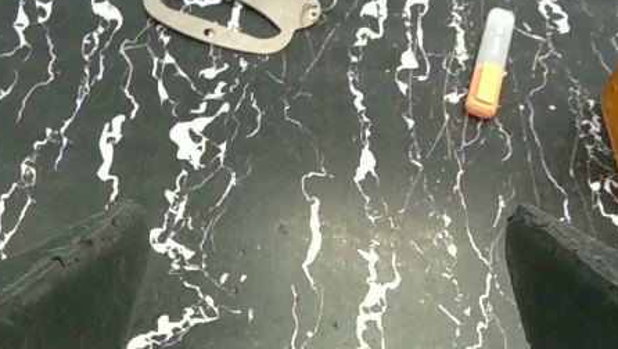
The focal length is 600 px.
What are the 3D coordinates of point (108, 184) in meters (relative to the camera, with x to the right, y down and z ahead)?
(-0.131, 0.006, 0.399)

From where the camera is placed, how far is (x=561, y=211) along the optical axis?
0.425m

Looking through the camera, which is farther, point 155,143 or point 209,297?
point 155,143

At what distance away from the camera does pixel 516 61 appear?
19.48 inches

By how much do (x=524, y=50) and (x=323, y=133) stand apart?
0.661ft

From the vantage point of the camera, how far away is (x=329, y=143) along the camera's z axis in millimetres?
433

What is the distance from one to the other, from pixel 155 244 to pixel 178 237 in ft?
0.046

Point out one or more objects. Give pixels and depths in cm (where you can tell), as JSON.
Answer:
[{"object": "keyring", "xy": [223, 14]}, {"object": "orange-and-grey stick", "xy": [488, 63], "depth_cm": 46.9}]

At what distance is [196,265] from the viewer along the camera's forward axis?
37.8 centimetres

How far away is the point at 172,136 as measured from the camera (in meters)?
0.422

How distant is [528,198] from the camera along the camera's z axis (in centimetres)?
42.6

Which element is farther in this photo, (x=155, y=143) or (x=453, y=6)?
(x=453, y=6)

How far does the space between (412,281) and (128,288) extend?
273mm

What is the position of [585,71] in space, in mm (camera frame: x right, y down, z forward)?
(236, -88, 496)

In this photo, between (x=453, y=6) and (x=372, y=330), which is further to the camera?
(x=453, y=6)

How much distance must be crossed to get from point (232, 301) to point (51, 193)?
0.137 m

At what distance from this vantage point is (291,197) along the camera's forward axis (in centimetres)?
40.8

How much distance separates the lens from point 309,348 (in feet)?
1.178
